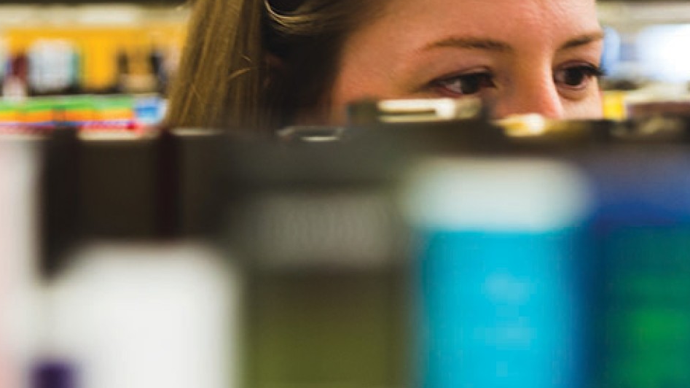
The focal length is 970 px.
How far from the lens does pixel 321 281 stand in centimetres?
28

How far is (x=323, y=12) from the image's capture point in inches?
38.2

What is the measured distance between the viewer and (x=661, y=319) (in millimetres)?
282

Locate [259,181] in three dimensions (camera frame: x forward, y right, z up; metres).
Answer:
(0.28, -0.02, 0.00)

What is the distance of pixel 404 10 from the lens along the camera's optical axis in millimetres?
951

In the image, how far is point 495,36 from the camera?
88 centimetres

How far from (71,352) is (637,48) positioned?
2.76 meters

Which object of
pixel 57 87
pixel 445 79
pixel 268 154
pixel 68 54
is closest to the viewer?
pixel 268 154

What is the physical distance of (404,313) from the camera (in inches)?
11.1

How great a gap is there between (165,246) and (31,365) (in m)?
0.05

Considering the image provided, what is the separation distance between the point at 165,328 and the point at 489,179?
0.10 meters

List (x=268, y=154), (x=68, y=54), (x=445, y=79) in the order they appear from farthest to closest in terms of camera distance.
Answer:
(x=68, y=54), (x=445, y=79), (x=268, y=154)

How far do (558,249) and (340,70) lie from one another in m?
0.71

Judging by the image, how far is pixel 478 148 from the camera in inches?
10.9

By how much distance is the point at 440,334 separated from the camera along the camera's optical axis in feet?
0.93

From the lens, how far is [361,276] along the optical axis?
0.28 metres

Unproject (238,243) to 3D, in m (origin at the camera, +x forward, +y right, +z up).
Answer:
(0.28, -0.03, -0.01)

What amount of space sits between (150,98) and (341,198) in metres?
1.84

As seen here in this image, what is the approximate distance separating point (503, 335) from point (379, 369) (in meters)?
0.04

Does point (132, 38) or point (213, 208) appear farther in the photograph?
point (132, 38)

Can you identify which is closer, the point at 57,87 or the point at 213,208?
the point at 213,208

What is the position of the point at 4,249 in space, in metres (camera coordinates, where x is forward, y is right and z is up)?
(0.28, -0.10, -0.02)

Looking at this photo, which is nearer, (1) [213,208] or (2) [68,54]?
(1) [213,208]
